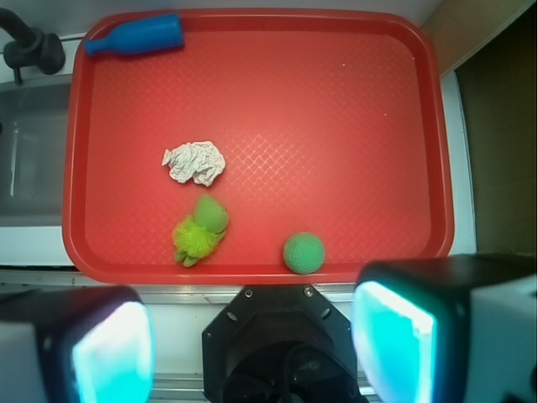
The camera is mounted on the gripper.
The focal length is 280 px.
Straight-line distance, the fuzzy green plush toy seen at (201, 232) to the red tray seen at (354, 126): 8.0 inches.
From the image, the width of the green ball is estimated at 1.6 inches.
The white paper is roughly 1.7 inches across.
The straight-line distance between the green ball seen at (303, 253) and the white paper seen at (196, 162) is 5.7 inches.
